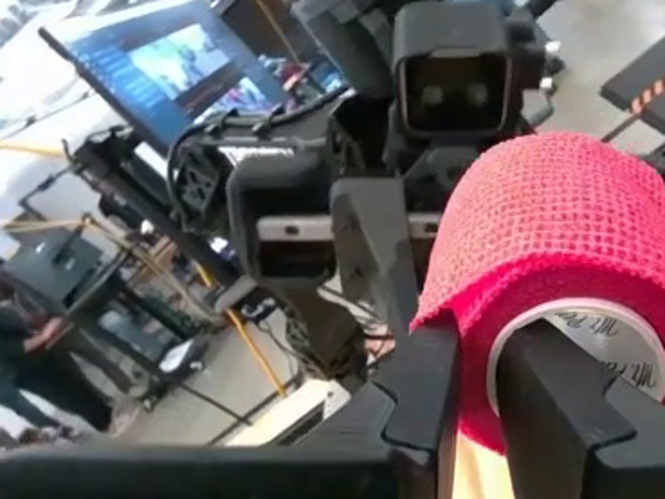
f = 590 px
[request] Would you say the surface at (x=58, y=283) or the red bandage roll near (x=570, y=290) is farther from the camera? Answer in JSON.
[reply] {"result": "surface at (x=58, y=283)"}
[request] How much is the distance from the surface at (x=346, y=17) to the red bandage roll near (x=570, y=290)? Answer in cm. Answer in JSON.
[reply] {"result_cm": 21.8}
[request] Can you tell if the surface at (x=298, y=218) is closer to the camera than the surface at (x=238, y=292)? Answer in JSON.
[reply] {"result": true}
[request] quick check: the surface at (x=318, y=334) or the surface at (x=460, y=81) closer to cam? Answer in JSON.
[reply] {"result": "surface at (x=460, y=81)"}
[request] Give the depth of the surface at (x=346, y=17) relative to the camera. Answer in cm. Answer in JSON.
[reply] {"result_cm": 27.1}
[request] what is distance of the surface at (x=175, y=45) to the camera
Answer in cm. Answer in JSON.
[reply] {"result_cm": 126.5}
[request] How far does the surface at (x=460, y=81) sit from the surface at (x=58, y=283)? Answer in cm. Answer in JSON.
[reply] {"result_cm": 440.0}
